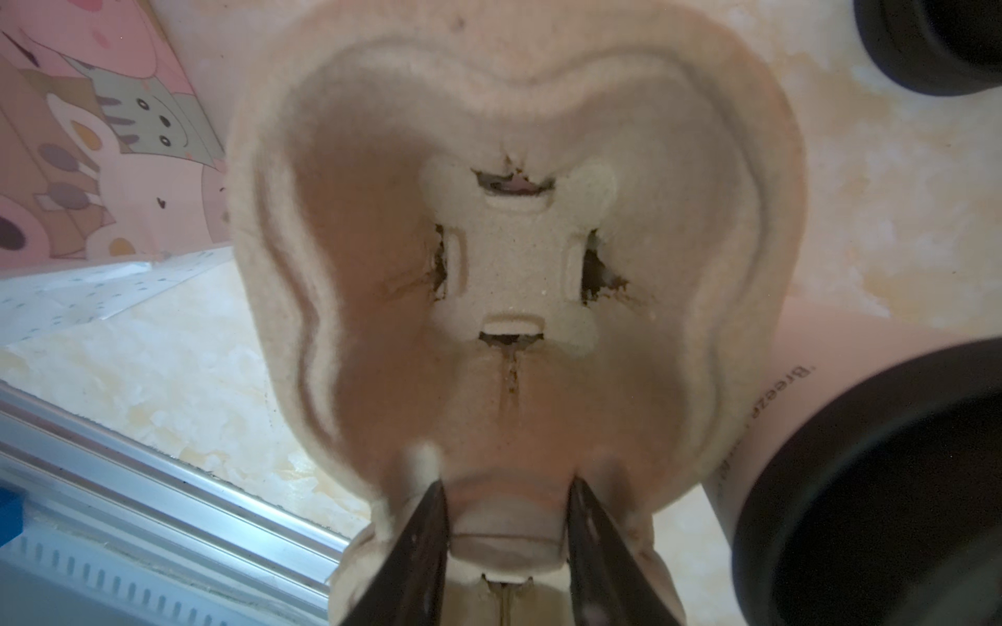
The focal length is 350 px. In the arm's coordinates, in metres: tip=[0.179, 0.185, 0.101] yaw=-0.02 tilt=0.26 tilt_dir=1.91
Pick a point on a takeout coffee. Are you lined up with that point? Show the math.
Takeout coffee: at (868, 476)
Going straight down, the gripper lands at: (502, 498)
Gap right in the picture: about 0.068 m
Gap up in the picture: about 0.026 m
Picture right, in the arm's axes = (cos(yaw), sin(yaw)) = (cos(-0.02), sin(-0.02)) = (1.000, -0.020)
Picture up, in the arm's axes = (-sin(yaw), cos(yaw)) = (0.020, 1.000)
Move = gap right * picture right + gap up * picture up = 0.068 * (1.000, -0.020) + 0.026 * (0.020, 1.000) = (0.069, 0.025) m
Target = tip + move = (0.179, 0.185) + (0.069, 0.025) = (0.248, 0.210) m
Length of the move = sqrt(0.069^2 + 0.025^2) = 0.073 m
Lined up (within 0.02 m)? 0.073 >= 0.02, so no
